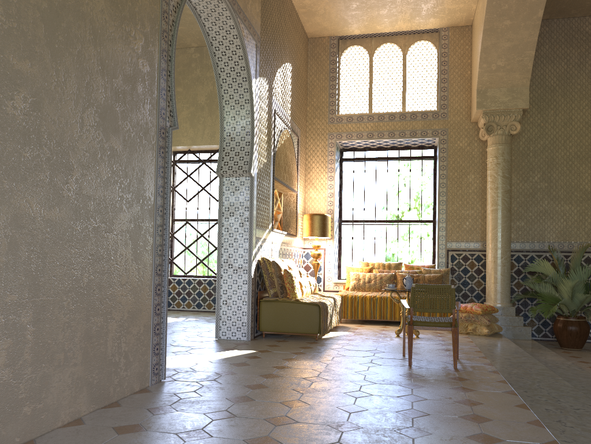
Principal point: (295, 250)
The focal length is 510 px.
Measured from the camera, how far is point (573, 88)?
43.2ft

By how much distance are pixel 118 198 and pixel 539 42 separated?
12.5m

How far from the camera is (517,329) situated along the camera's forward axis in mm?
12070

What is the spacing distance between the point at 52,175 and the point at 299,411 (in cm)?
314

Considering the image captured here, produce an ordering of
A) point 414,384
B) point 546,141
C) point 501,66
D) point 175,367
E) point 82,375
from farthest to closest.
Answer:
point 546,141 → point 501,66 → point 175,367 → point 414,384 → point 82,375

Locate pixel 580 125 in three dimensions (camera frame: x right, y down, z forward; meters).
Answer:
(7.29, -3.21, 13.09)

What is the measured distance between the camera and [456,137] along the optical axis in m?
13.7

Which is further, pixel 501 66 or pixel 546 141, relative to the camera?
pixel 546 141

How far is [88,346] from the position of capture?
15.8ft

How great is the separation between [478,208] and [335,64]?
568 centimetres

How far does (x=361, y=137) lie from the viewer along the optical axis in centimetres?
1430

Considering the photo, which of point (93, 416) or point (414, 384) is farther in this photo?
point (414, 384)

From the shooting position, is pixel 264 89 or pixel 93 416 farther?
pixel 264 89

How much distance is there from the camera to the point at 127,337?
5490mm

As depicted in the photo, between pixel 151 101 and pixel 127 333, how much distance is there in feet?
8.69

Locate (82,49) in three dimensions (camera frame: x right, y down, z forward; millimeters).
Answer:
(-1947, -1834, 4667)

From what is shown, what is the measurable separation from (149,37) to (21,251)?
3.11m

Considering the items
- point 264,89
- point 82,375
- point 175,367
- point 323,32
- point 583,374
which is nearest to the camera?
point 82,375

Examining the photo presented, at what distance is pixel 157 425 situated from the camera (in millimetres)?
4557

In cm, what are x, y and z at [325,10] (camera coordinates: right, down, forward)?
(78, -615, 1309)

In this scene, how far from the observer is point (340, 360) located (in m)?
7.85

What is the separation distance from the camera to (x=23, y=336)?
4001 millimetres

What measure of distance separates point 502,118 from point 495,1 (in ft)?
8.91
